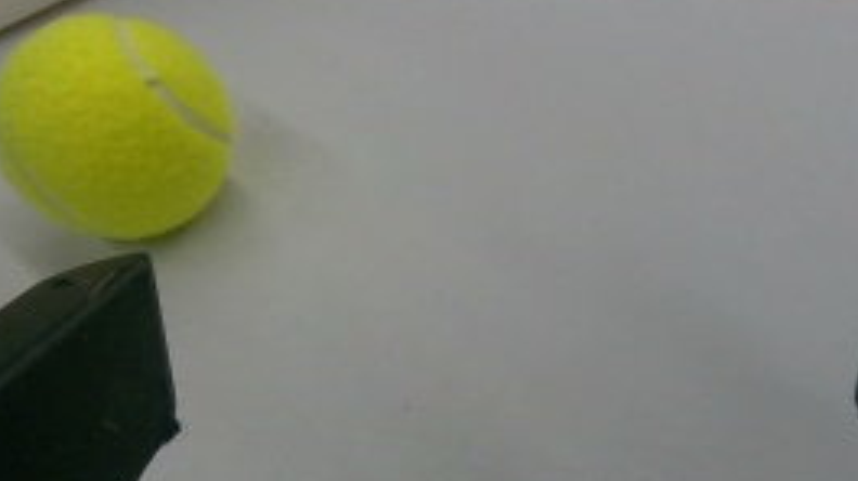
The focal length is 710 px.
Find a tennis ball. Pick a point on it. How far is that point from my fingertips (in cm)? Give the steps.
Where the fingertips would meet: at (519, 330), depth ≈ 11.2 cm
Tennis ball: at (112, 125), depth ≈ 18.7 cm
Forward = object depth - fingertip depth = 18.7 - 11.2 = 7.5 cm
Right of the fingertips ≈ -10.2 cm
Down from the fingertips ≈ -5.0 cm
Total distance = √(forward² + right² + down²) = √(7.5² + (-10.2)² + (-5.0)²) = 13.6 cm
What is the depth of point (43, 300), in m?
0.077
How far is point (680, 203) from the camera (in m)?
0.241
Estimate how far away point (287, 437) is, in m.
0.188
